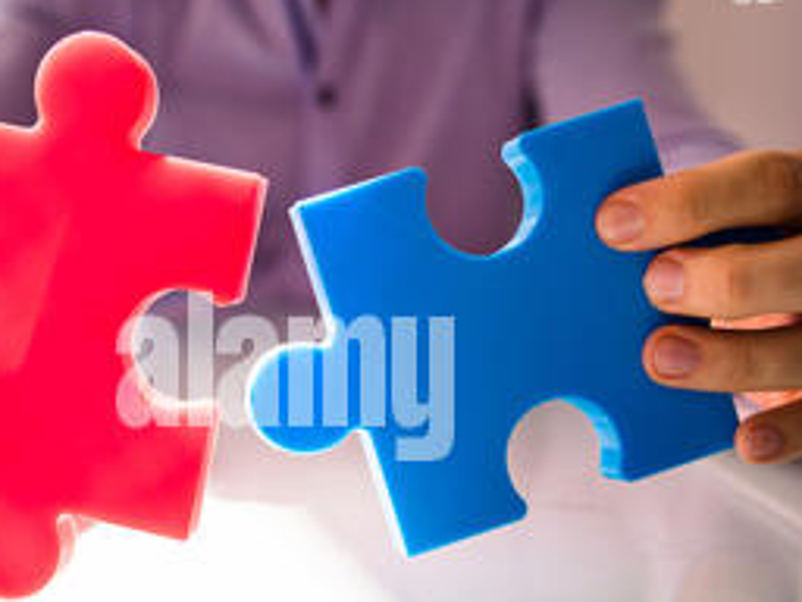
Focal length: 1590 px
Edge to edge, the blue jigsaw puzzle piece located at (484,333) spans 3.8 inches.
